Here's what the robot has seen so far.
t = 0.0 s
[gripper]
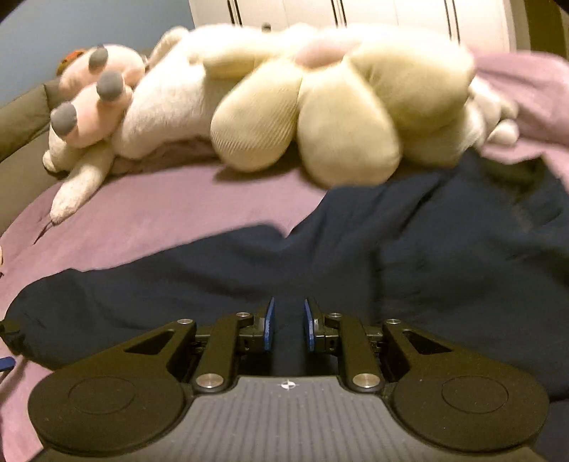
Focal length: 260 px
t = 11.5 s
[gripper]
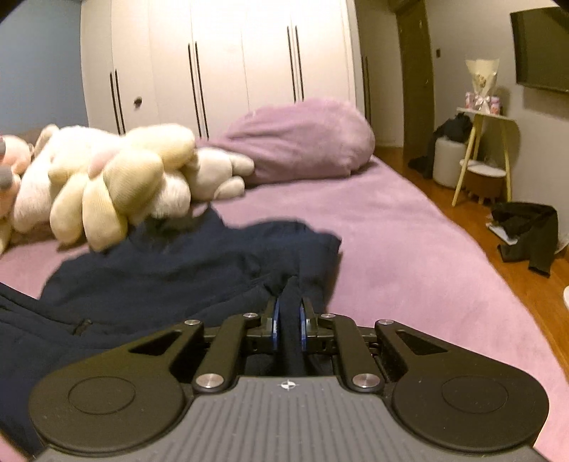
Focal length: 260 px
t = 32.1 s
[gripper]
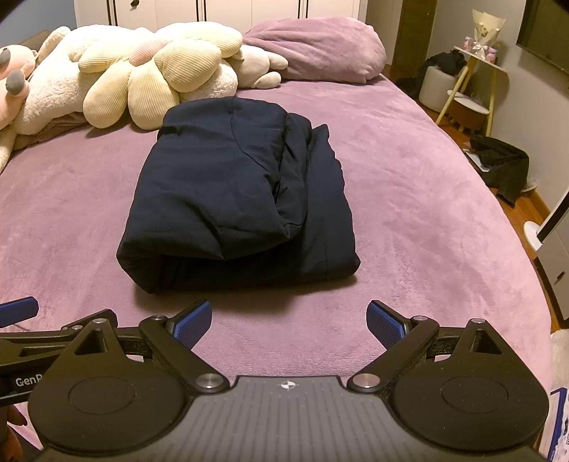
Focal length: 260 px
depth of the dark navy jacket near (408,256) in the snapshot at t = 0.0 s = 7.4 inches
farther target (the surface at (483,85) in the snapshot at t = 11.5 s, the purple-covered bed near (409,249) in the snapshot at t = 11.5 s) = The surface at (483,85) in the snapshot at t = 11.5 s
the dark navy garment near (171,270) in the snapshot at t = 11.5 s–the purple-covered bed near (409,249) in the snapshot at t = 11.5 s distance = 14.0 inches
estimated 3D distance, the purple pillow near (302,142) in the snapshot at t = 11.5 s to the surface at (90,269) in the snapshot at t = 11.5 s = 23.8 inches
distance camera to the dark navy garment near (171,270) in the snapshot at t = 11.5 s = 13.3 inches
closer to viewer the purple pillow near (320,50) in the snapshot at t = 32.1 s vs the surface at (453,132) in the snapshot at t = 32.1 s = The purple pillow near (320,50) in the snapshot at t = 32.1 s
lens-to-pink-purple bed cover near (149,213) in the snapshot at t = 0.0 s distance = 16.8 inches
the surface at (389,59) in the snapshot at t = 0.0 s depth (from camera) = 11.2 inches
